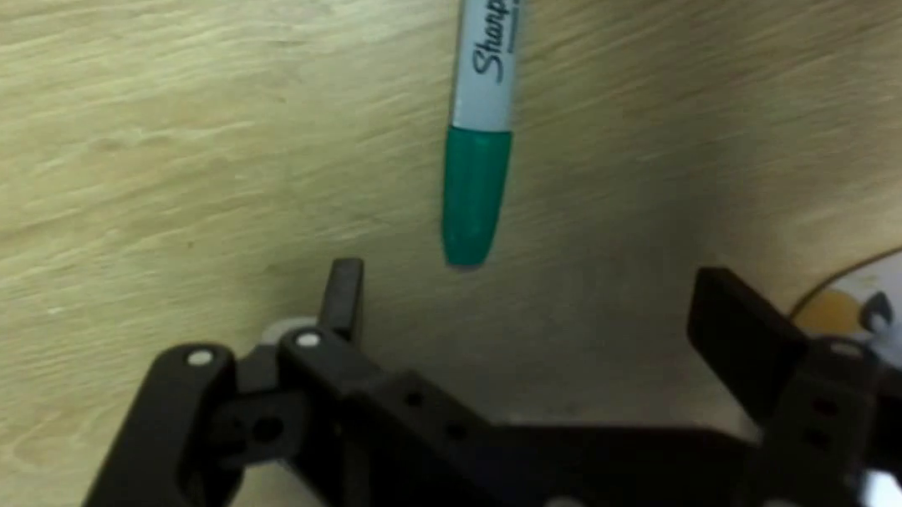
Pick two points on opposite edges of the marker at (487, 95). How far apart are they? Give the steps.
True size ≈ 2.0 cm
Edges: (452, 92), (512, 98)
Apparent size = √((512 - 452)² + (98 - 92)²) = 60 px
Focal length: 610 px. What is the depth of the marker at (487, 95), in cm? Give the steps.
Depth = focal length × true size / apparent size = 610 × 2.0 / 60 = 20.3 cm
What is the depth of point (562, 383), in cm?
27.1
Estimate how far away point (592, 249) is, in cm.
24.8
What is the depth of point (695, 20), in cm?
21.8
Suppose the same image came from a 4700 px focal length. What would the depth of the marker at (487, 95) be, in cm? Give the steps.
Depth = focal length × true size / apparent size = 4700 × 2.0 / 60 = 156.7 cm
